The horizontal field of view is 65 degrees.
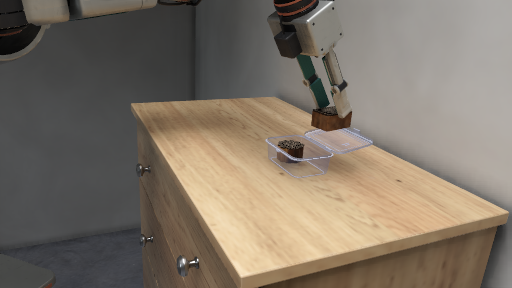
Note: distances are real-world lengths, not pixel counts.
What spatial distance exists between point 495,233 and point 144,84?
173.9 cm

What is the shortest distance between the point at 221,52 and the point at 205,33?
234 mm

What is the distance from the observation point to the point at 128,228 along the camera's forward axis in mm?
2259

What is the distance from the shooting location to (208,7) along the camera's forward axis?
1.85 meters

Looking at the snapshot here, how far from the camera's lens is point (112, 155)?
2.09 m

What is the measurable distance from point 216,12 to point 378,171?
49.17 inches

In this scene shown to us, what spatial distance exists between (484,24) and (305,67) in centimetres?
29.0

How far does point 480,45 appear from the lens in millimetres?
656

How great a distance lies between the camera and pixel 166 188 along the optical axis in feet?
2.73

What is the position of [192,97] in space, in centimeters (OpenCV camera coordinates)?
(-33.9, -24.9, 216.8)

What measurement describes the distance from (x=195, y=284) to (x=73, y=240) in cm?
170.7

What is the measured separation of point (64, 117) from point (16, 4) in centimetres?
145.8

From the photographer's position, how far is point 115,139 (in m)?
2.07

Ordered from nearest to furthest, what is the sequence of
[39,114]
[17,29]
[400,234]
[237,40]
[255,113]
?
[400,234], [17,29], [255,113], [237,40], [39,114]

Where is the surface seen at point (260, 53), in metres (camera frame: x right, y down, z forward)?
(0.016, -0.312, 1.398)

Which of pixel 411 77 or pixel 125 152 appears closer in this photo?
pixel 411 77

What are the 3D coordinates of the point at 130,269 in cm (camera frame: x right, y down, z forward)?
(-59.8, 59.8, 193.2)

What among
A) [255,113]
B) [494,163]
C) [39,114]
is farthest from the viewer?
[39,114]

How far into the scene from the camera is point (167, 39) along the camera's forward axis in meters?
2.02

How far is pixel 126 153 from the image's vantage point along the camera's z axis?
2.12 metres

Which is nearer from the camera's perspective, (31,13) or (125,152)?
(31,13)

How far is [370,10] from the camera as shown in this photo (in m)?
0.88
